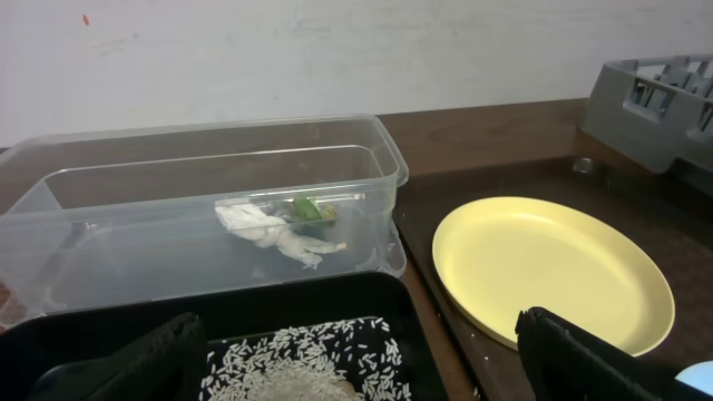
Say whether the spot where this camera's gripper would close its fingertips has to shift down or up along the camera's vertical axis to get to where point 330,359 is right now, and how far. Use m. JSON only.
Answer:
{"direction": "down", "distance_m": 0.077}

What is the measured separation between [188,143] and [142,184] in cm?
6.5

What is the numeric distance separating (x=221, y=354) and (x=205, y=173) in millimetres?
181

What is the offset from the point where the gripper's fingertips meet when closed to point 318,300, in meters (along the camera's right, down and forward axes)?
(-0.030, 0.040, 0.173)

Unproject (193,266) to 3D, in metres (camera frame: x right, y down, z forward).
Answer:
(-0.126, 0.050, 0.274)

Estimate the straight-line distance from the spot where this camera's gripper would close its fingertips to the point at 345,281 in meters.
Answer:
0.173

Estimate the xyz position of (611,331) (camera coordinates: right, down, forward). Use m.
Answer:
(0.188, 0.098, 0.268)

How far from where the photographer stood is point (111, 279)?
0.879 ft

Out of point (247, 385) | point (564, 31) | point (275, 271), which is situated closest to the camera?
point (247, 385)

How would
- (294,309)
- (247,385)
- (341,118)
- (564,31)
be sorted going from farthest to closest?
(564,31), (341,118), (294,309), (247,385)

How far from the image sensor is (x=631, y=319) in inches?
10.85

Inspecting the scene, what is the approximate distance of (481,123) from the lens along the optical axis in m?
0.595

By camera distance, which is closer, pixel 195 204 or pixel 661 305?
pixel 195 204

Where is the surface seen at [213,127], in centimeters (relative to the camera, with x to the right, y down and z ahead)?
(-13.8, -6.9, 34.0)

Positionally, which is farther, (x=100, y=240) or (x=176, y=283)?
(x=176, y=283)

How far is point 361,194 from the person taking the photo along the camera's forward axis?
0.860ft

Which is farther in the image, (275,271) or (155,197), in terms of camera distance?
(155,197)

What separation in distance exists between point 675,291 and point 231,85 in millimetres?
576

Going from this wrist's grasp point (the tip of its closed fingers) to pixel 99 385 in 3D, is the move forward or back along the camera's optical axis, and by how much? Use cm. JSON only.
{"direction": "back", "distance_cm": 3.3}

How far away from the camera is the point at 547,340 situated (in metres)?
0.077

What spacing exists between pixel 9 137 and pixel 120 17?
0.247 metres

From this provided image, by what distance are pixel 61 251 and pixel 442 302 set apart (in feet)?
0.905

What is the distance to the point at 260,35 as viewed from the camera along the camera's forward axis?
51.5cm

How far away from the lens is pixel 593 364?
2.51 inches

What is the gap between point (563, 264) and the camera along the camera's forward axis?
0.326 m

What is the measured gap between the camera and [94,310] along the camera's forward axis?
238mm

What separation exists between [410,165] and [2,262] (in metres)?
0.399
